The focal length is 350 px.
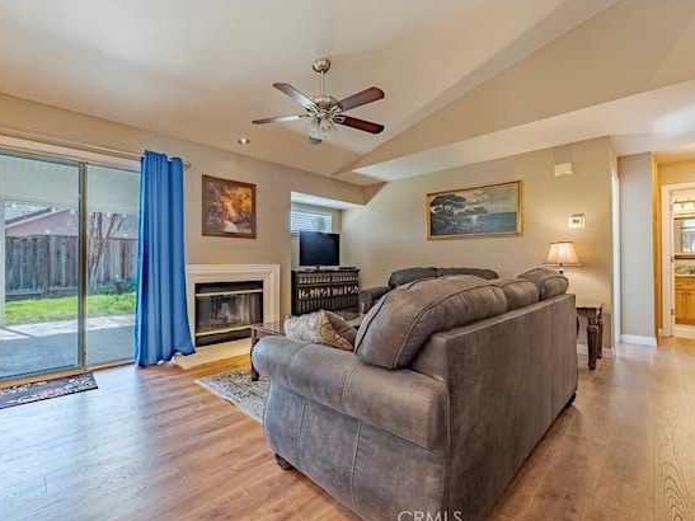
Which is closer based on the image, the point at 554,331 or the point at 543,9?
the point at 554,331

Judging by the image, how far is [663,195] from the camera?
17.4 feet

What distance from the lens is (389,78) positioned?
3691mm

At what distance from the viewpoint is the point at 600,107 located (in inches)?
132

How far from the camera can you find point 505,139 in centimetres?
420

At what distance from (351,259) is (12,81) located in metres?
5.14

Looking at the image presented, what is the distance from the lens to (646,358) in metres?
4.08

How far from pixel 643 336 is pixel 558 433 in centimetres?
353

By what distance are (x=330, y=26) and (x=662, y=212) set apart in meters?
5.42

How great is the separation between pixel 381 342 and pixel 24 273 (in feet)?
12.2

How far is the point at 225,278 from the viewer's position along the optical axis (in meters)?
4.43

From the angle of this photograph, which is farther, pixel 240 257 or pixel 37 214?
pixel 240 257

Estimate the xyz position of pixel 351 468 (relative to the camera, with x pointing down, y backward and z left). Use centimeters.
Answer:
(83, -141, -1)

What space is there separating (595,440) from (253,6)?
374cm

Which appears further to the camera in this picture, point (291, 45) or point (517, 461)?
point (291, 45)

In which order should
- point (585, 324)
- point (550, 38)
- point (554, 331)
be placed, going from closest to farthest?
1. point (554, 331)
2. point (550, 38)
3. point (585, 324)

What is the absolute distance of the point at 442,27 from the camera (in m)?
3.13

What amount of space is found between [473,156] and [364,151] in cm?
153

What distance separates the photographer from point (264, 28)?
110 inches

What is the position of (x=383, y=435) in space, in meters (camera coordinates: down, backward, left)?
(0.65, -1.31, -0.13)

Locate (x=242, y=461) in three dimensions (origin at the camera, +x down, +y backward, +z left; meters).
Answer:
(1.11, -1.91, 0.58)

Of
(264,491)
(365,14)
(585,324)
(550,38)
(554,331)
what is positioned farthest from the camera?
(585,324)

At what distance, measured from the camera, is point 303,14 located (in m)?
2.73
